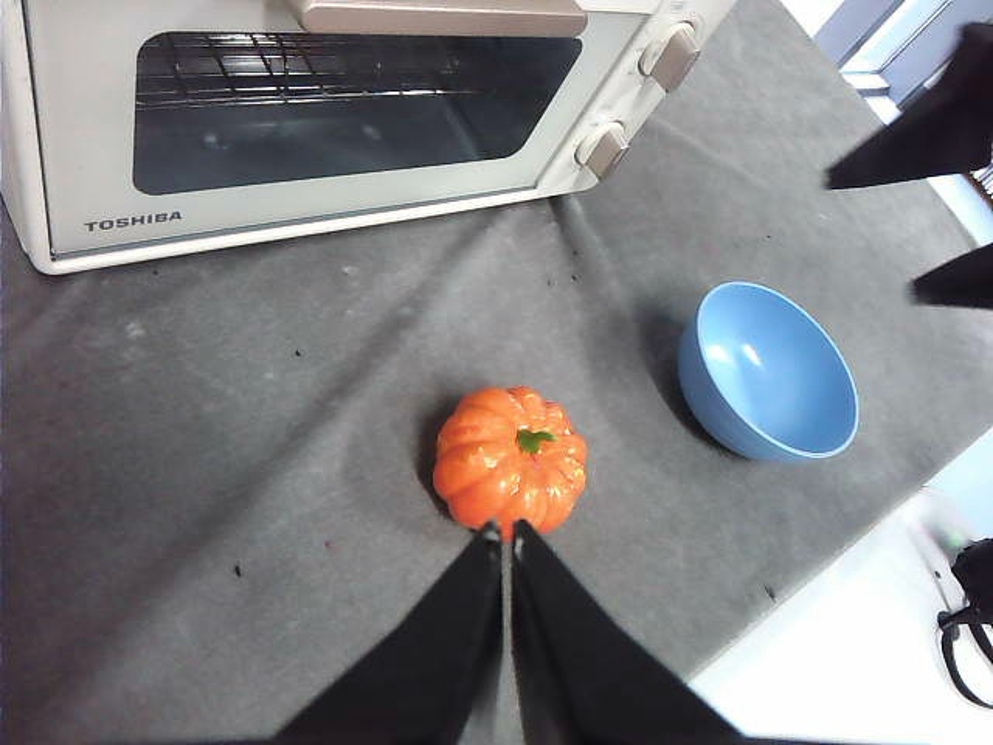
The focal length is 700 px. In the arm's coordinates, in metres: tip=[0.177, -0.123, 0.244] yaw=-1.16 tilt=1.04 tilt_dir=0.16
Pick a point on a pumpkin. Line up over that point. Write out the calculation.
Pumpkin: at (511, 460)
Spot straight below the gripper: (310, 728)
Gap right in the picture ≈ 0.071 m
Gap up in the picture ≈ 0.116 m
Picture right, in the arm's axes = (cos(yaw), sin(yaw)) = (cos(-1.16), sin(-1.16)) = (0.399, -0.917)
Picture up, in the arm's axes = (-sin(yaw), cos(yaw)) = (0.917, 0.399)
Move = gap right × picture right + gap up × picture up = 0.071 × (0.399, -0.917) + 0.116 × (0.917, 0.399) = (0.135, -0.019) m
Goal = tip + move = (0.177, -0.123) + (0.135, -0.019) = (0.312, -0.142) m
Distance to move = √(0.135² + (-0.019)²) = 0.136 m
Lined up already (within 0.02 m)? 0.136 ≥ 0.02, so no
